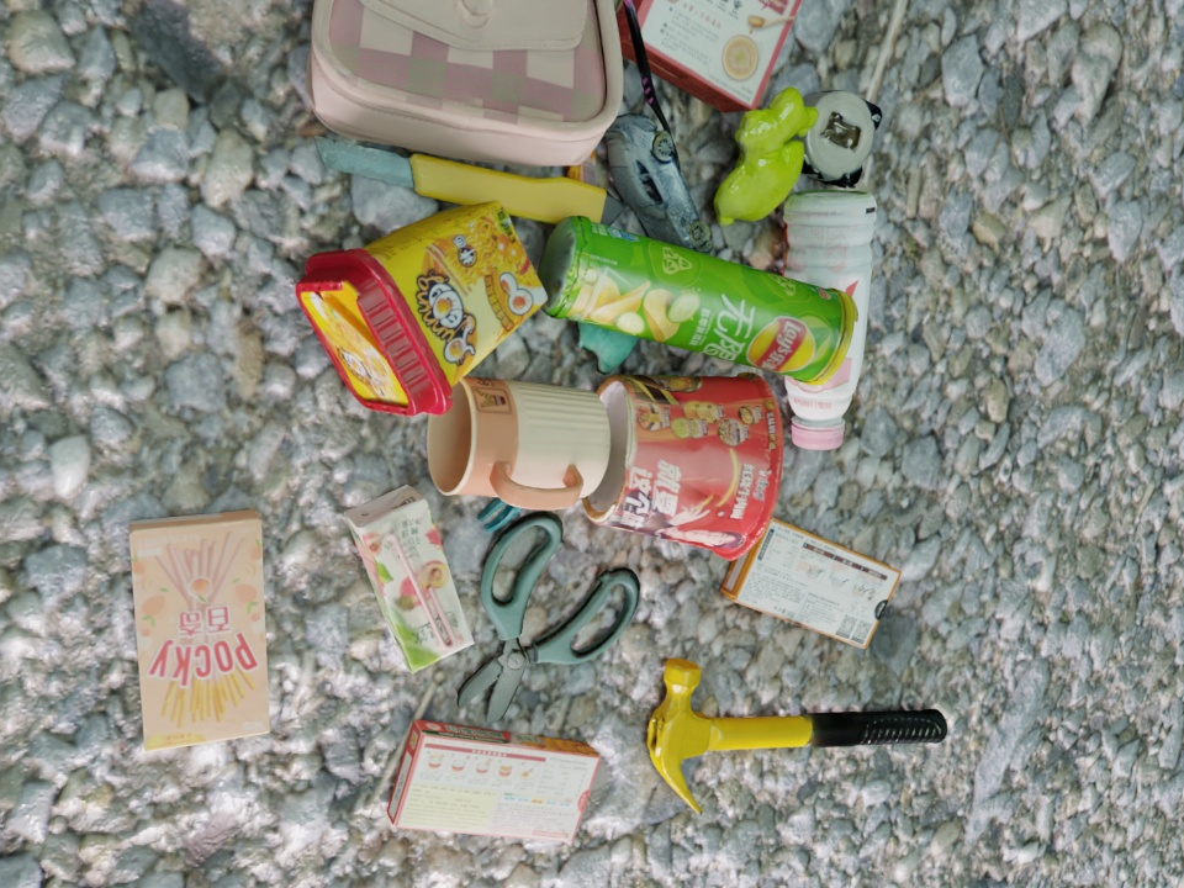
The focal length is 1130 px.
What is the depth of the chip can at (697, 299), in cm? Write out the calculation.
Opposite edges: (540, 260), (848, 349)
Physical size parallel to the image plane ≈ 22.3 cm
Size in pixels = sqrt((848 - 540)^2 + (349 - 260)^2) = 321 px
Distance = focal length * physical size / size in pixels = 1130 * 22.3 / 321 = 78.5 cm
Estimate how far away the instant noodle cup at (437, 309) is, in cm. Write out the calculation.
Opposite edges: (329, 357), (531, 259)
Physical size parallel to the image plane ≈ 14.5 cm
Size in pixels = sqrt((531 - 329)^2 + (357 - 259)^2) = 225 px
Distance = focal length * physical size / size in pixels = 1130 * 14.5 / 225 = 72.8 cm
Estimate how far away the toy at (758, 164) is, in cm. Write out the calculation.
Opposite edges: (791, 87), (745, 221)
Physical size parallel to the image plane ≈ 10.3 cm
Size in pixels = sqrt((791 - 745)^2 + (221 - 87)^2) = 142 px
Distance = focal length * physical size / size in pixels = 1130 * 10.3 / 142 = 82.0 cm
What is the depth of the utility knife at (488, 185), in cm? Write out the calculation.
Opposite edges: (320, 158), (624, 209)
Physical size parallel to the image plane ≈ 20.7 cm
Size in pixels = sqrt((624 - 320)^2 + (209 - 158)^2) = 308 px
Distance = focal length * physical size / size in pixels = 1130 * 20.7 / 308 = 75.9 cm
